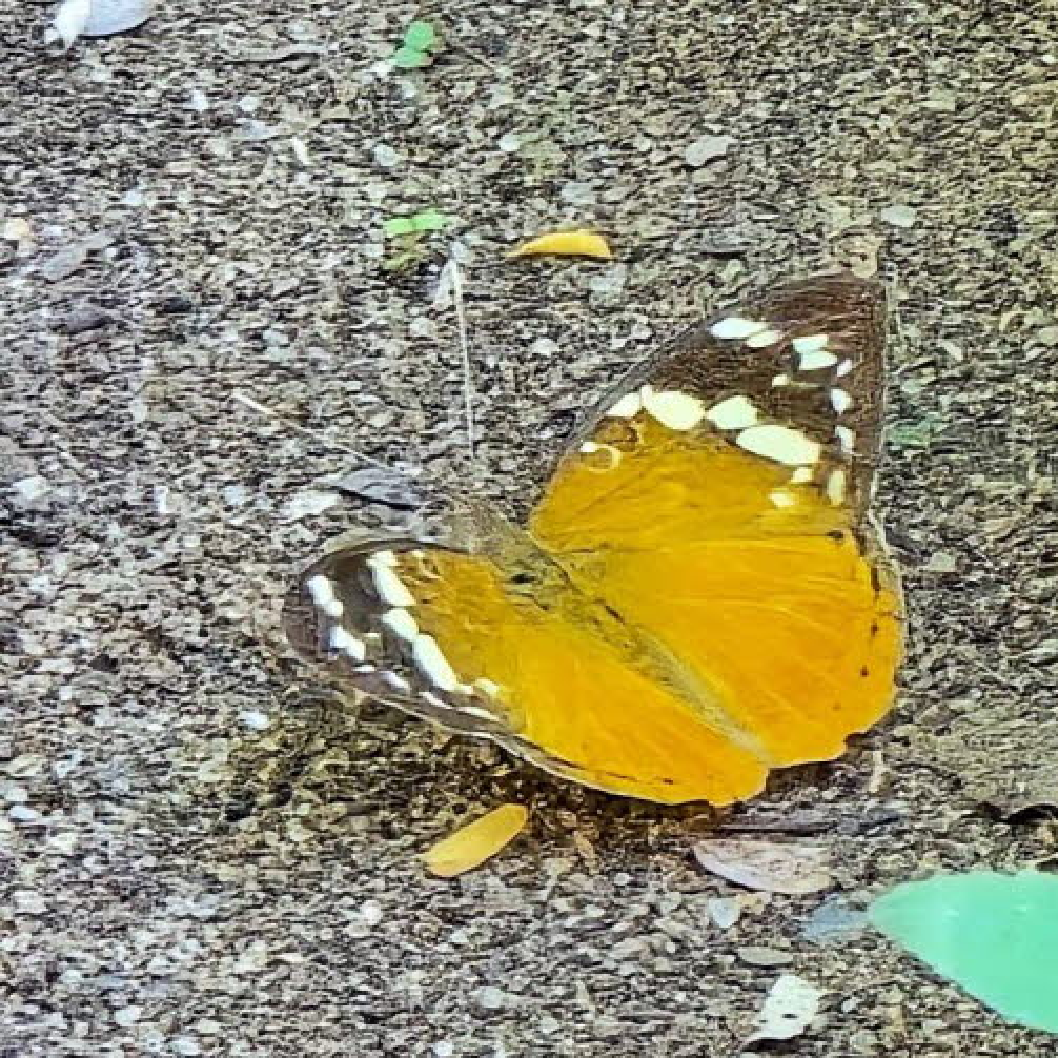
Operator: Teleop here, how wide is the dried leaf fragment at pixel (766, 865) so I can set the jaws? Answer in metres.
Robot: 0.005 metres
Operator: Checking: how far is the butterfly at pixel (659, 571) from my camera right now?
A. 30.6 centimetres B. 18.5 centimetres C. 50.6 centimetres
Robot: A
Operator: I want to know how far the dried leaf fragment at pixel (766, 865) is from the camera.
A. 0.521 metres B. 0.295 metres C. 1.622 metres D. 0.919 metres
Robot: B
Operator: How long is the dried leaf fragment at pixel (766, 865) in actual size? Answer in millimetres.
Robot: 13 millimetres
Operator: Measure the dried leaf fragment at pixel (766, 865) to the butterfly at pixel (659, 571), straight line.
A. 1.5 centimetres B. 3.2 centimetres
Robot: B
